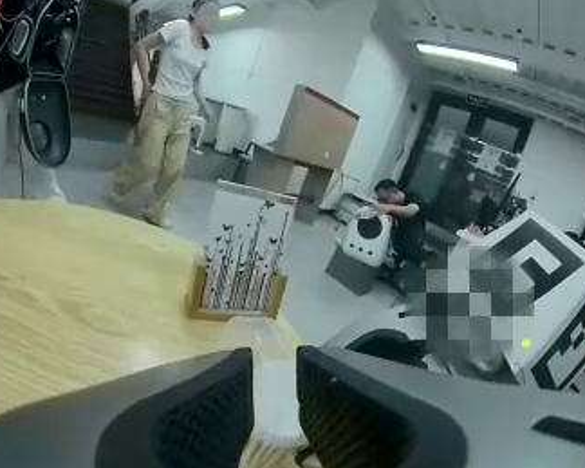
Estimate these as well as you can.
[INFO] the spot at x=264, y=156 distance from viewpoint: 8.1 ft
[INFO] the spot at x=461, y=326 distance from lens: 0.5 ft
[INFO] depth of the spot at x=365, y=49: 9.4 ft
[INFO] depth to the spot at x=399, y=114: 13.8 ft
